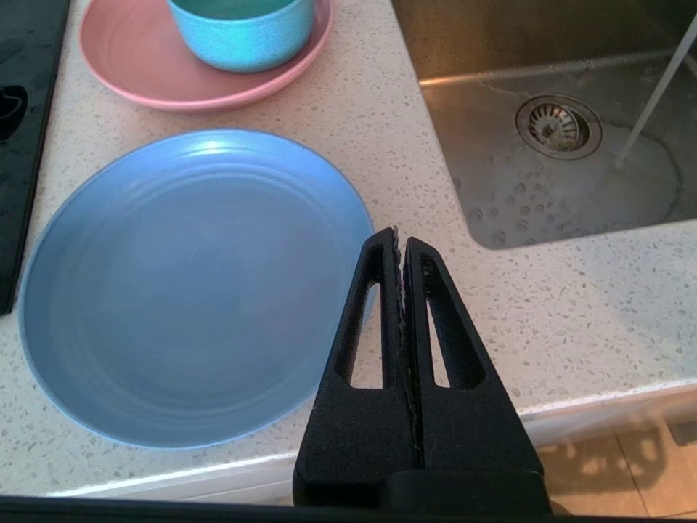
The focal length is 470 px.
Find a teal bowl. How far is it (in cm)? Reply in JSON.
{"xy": [243, 35], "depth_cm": 33.6}
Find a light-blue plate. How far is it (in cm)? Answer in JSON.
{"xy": [192, 266], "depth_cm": 30.0}
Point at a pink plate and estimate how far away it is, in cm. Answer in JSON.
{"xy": [140, 59], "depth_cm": 38.8}
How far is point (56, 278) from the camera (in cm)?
28.6
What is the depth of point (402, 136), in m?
0.36
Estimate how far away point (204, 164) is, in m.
0.32
